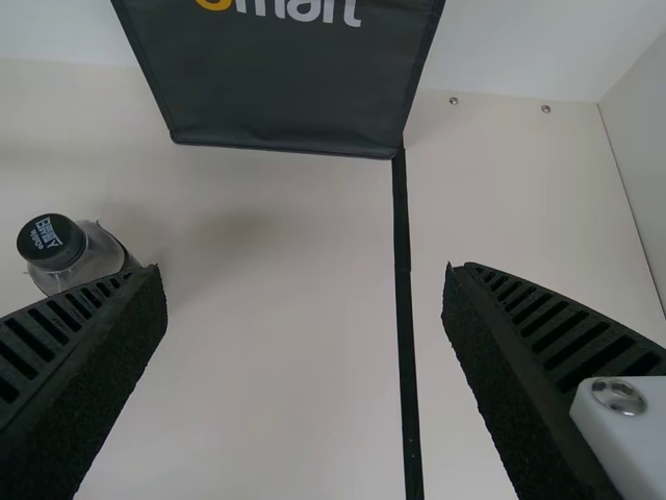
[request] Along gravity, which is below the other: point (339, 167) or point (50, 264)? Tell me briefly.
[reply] It's point (339, 167).
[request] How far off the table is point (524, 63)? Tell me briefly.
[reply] It's 5.5 cm up.
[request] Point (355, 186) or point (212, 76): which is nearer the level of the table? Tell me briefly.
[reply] Point (355, 186) is lower.
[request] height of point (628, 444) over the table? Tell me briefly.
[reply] Its height is 37.5 cm.
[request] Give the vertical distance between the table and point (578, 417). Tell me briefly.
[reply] Its height is 36.8 cm.
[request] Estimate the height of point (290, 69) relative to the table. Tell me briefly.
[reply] Its height is 12.8 cm.
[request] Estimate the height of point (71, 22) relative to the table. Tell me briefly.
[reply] It's 6.0 cm up.
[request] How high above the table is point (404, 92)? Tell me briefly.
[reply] Its height is 10.7 cm.
